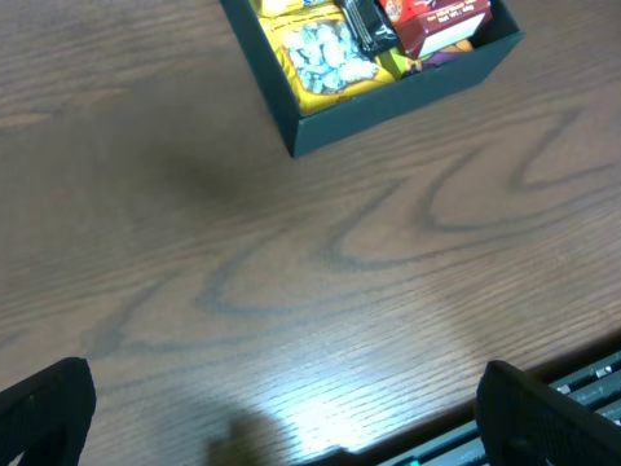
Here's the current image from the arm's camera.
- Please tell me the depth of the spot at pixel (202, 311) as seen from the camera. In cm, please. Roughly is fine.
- I'd say 36 cm.
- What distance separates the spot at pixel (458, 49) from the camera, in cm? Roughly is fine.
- Its depth is about 38 cm.
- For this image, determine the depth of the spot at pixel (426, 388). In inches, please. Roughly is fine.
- About 14 in.
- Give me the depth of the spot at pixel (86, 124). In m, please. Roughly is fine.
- Roughly 0.38 m from the viewpoint.
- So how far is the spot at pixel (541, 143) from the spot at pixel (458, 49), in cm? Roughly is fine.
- Estimated: 12 cm.
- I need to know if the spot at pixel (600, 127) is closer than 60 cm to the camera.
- yes
